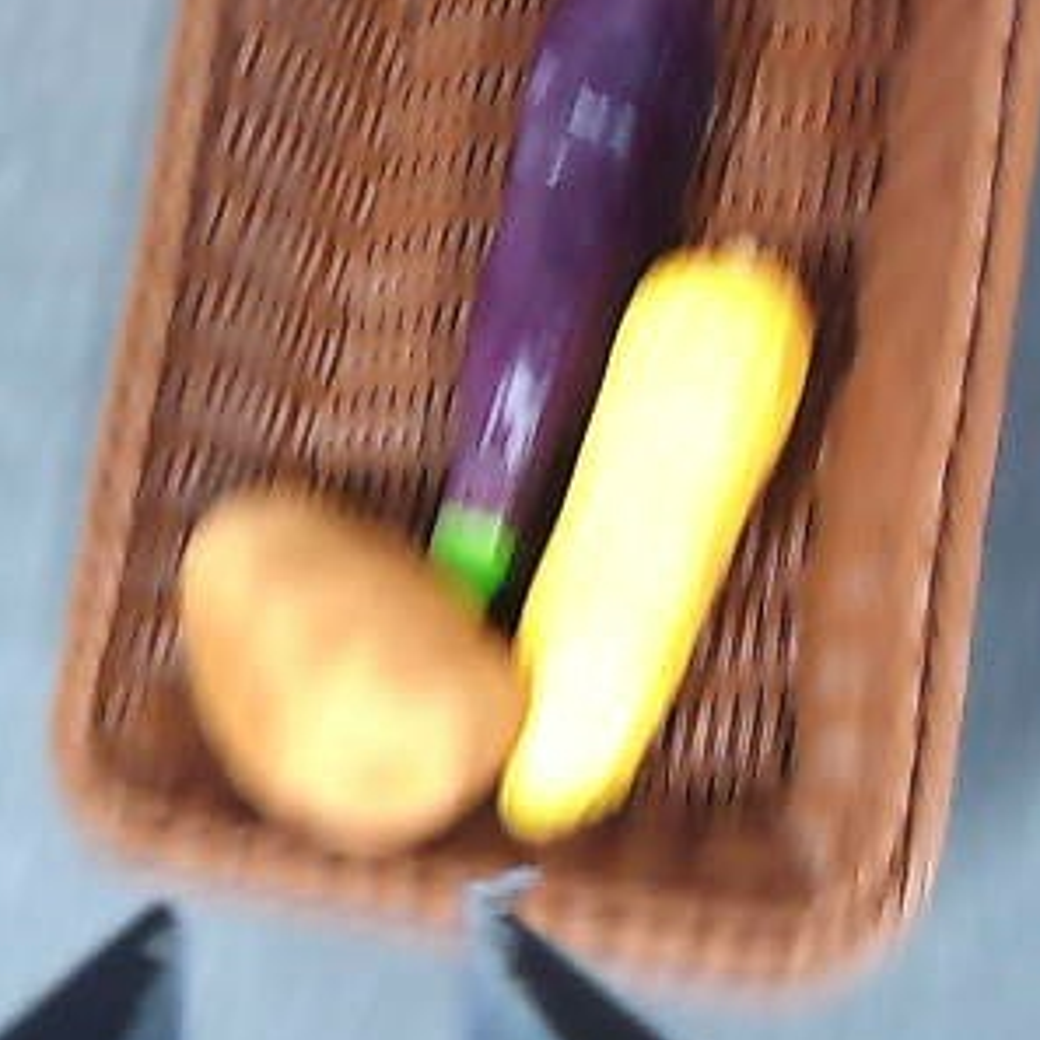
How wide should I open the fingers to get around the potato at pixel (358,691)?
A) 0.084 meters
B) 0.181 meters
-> A
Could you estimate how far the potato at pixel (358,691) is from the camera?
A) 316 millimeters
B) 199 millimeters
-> A
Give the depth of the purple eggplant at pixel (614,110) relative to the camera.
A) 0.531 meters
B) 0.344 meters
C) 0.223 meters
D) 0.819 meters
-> B
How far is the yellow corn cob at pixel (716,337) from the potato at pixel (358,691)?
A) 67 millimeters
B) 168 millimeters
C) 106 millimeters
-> C
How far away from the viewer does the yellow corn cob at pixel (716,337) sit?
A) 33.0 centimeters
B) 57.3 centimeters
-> A
